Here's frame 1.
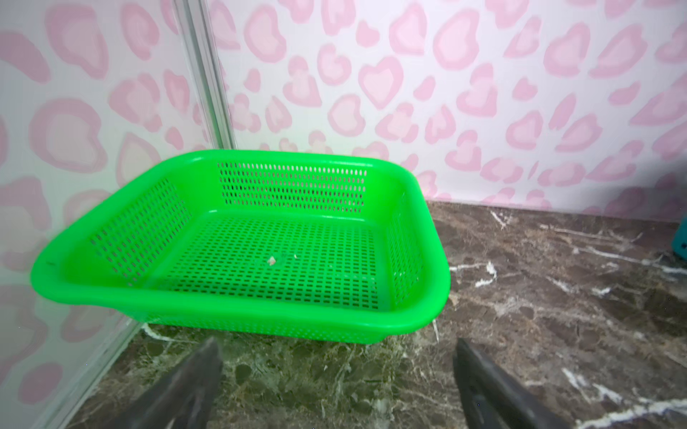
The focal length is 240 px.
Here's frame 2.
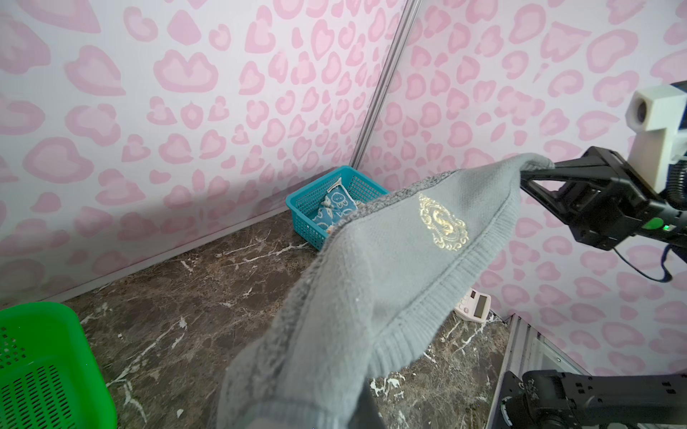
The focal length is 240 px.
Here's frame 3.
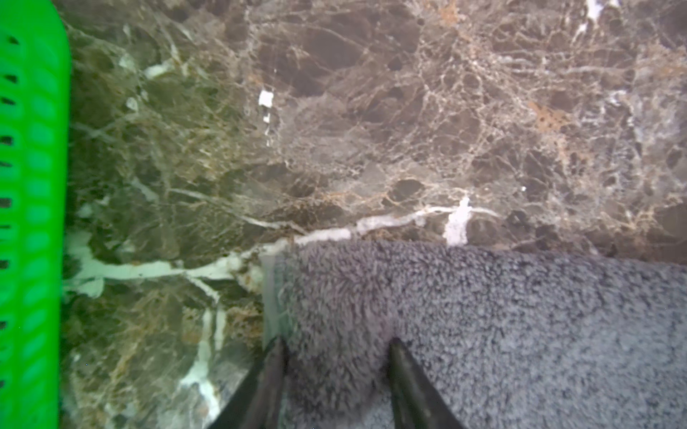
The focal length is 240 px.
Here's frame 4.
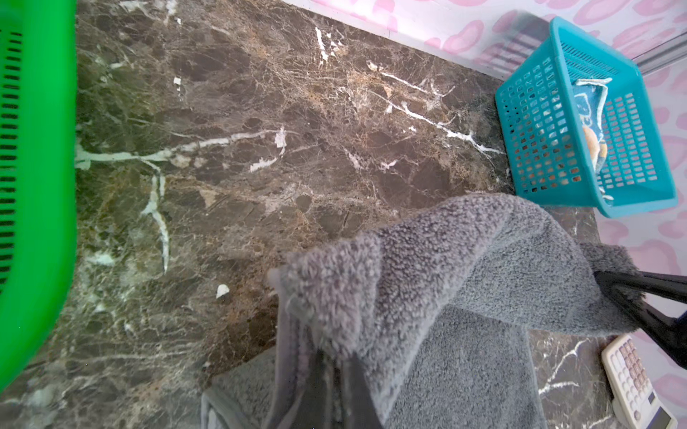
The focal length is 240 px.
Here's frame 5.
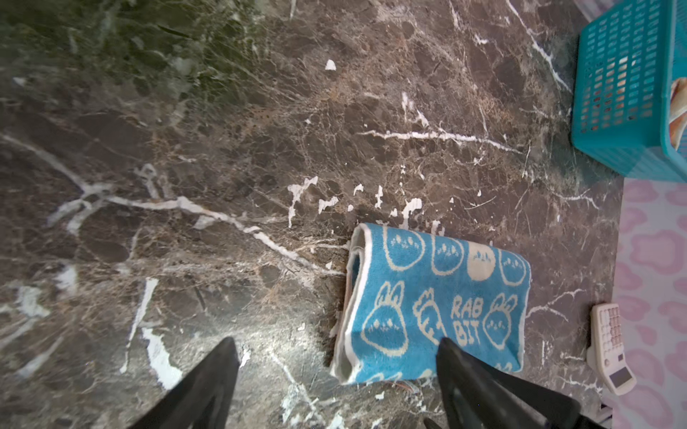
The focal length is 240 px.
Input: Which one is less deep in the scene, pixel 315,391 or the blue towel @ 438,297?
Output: pixel 315,391
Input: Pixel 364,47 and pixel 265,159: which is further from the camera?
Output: pixel 364,47
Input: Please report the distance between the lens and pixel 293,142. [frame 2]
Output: 69.6 cm
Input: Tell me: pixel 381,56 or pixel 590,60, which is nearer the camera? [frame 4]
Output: pixel 381,56
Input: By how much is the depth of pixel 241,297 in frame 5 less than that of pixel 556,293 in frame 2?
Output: 50.3 cm
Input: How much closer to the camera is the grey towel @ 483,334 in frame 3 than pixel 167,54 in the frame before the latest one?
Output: 11.4 cm
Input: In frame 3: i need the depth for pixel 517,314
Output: 9.8 cm
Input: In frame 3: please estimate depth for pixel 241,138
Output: 9.6 cm
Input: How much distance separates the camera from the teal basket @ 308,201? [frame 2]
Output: 76.2 cm
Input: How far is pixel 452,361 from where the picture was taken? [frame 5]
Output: 8.2 cm
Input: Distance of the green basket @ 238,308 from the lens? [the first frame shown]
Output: 18.0 cm
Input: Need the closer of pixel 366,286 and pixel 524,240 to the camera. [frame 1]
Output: pixel 366,286
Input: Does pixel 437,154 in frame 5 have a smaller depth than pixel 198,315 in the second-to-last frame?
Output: no
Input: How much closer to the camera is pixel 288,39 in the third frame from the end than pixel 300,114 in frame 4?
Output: 15.9 cm
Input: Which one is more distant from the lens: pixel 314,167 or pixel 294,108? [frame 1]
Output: pixel 294,108
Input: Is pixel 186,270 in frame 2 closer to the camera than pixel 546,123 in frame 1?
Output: no
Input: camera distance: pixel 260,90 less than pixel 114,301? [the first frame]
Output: no
